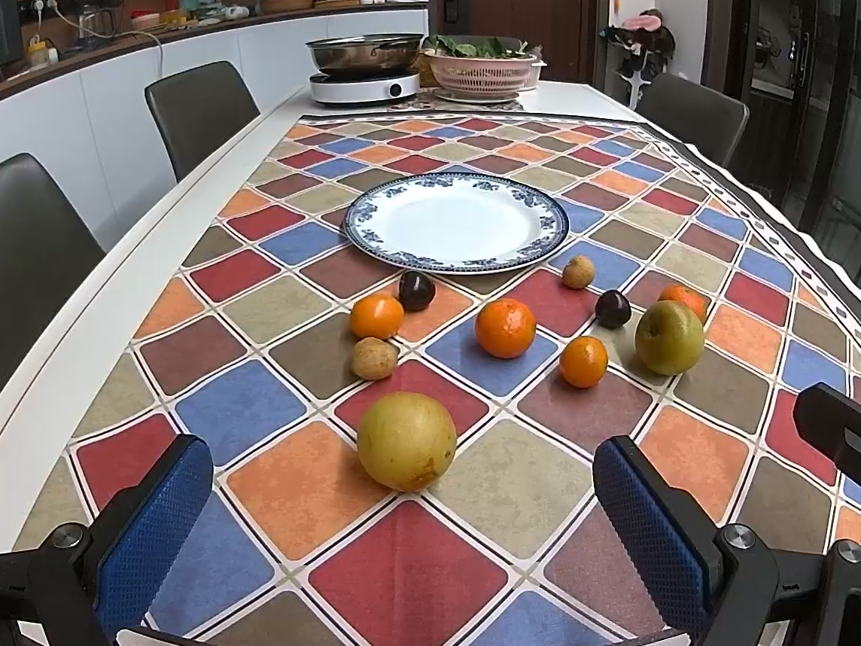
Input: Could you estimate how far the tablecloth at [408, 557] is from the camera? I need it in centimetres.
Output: 19.3 centimetres
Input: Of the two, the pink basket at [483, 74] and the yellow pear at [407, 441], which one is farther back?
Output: the pink basket
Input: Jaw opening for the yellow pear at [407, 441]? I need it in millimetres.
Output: 47 millimetres
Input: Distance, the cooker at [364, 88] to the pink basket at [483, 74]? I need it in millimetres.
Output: 244 millimetres
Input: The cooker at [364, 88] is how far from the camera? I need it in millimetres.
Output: 871 millimetres
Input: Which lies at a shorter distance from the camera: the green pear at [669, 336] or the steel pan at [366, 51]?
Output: the green pear
